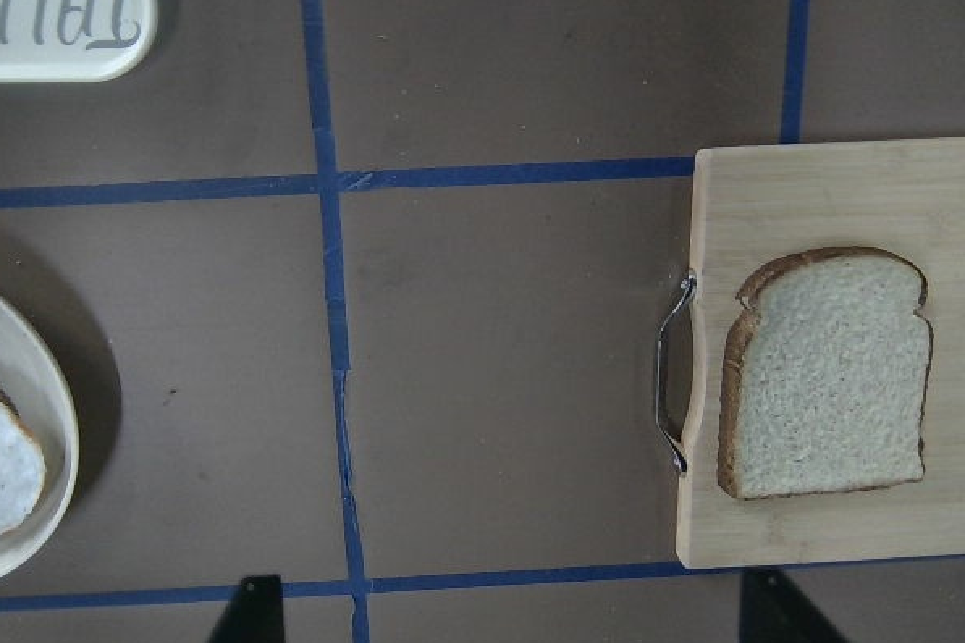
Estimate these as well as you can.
How far must you still advance to be level with the bread seen at <830, 340>? In centimetres, please. A rough figure will do.
23 cm.

State the lateral offset of the bread seen at <830, 340> with respect to the gripper tips. In centimetres, please. A rough figure will do.
Right: 18 cm.

